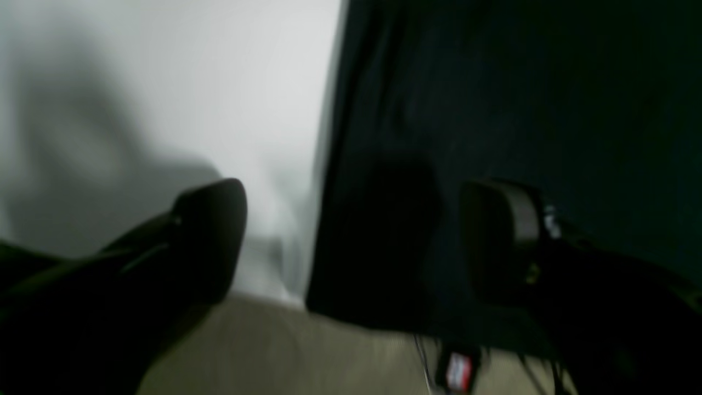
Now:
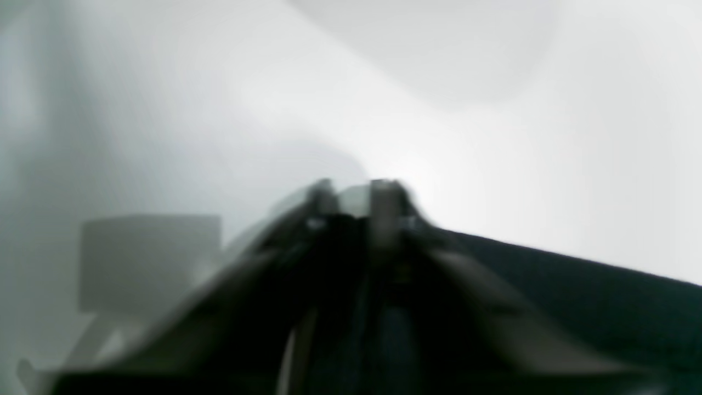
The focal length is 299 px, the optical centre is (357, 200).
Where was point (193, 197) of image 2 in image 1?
out of view
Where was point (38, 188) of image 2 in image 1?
out of view
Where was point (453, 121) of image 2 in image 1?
out of view
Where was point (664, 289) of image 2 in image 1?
out of view
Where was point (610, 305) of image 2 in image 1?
out of view
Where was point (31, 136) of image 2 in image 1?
out of view
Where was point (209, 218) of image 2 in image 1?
out of view
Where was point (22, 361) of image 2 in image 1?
out of view
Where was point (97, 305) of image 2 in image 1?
out of view
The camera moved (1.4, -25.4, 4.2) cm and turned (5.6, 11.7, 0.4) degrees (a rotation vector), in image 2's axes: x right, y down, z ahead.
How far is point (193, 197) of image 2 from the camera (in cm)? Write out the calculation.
In image 1: out of view, so can't triangulate
Estimated depth: about 10.8 cm
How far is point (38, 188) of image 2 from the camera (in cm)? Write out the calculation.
In image 1: out of view, so can't triangulate
Estimated depth: about 10.3 cm
